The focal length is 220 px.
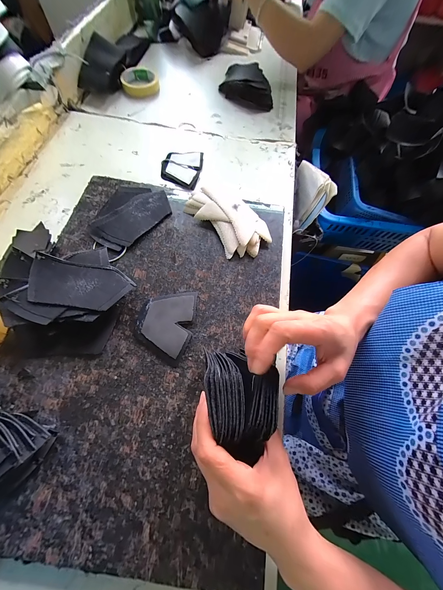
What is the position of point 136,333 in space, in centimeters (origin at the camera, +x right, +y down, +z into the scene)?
(-11.7, 5.3, 29.9)

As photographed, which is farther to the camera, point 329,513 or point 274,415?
point 329,513

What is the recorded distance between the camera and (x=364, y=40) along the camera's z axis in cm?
55.3

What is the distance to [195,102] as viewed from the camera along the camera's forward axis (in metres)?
0.56

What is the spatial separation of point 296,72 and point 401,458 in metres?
0.86

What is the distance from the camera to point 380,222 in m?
0.59

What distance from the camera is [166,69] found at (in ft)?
2.05

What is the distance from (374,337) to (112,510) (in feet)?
1.13

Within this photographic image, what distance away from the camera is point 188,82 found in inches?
23.42

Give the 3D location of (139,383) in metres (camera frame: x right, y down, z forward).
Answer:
(-0.103, 0.112, 0.276)

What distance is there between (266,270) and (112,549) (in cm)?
36.7

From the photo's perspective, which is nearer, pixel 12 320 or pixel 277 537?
pixel 277 537

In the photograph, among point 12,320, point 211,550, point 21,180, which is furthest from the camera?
point 21,180

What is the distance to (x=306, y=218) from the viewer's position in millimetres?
470

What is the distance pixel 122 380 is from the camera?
27.6 cm

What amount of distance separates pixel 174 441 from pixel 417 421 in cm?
24.5

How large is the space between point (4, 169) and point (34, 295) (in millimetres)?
305

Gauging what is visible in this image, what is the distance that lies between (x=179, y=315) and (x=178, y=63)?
0.77m

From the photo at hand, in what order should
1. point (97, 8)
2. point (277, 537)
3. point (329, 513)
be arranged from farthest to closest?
point (97, 8) > point (329, 513) > point (277, 537)

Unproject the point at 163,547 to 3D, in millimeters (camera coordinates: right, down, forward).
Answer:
(-58, 253, 220)

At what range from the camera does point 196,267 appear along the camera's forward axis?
346mm

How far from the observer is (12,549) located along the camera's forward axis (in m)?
0.21
